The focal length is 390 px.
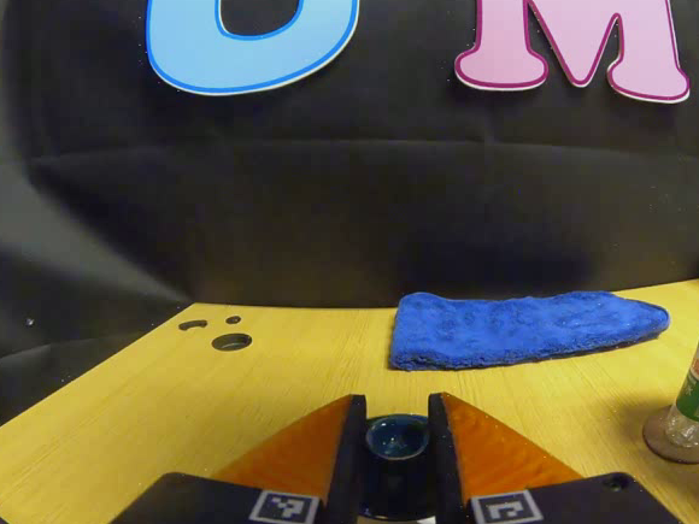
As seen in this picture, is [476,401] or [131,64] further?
[131,64]

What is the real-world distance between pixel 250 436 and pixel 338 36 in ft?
1.564

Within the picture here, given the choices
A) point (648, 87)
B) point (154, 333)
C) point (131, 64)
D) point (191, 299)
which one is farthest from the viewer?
point (191, 299)

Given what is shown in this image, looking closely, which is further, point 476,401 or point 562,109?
point 562,109

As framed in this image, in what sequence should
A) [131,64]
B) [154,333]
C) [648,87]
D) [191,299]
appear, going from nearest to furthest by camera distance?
1. [648,87]
2. [131,64]
3. [154,333]
4. [191,299]

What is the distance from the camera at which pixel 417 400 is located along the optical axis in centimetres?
35.1

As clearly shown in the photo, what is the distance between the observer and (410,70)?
0.382 m

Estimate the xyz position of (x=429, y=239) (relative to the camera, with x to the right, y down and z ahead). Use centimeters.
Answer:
(10.4, -3.3, 48.7)

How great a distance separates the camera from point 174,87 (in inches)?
16.02

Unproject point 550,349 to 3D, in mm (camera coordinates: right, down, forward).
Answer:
(217, 117, 371)

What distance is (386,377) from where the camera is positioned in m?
0.401

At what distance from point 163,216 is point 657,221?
28.72 inches

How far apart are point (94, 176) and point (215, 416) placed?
16.90 inches

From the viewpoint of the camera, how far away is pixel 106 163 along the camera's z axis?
46.7 centimetres

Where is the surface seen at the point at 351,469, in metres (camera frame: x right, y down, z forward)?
(-0.001, 0.070, 0.098)

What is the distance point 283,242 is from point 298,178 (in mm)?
107

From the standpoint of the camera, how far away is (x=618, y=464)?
0.640 feet

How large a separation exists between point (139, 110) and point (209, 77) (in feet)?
0.417

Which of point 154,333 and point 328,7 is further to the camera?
point 154,333

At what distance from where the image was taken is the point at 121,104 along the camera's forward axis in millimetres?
421

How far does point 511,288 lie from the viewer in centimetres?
50.9

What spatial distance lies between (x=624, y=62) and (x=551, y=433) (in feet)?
1.596

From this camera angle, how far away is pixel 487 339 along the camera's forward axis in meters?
0.421
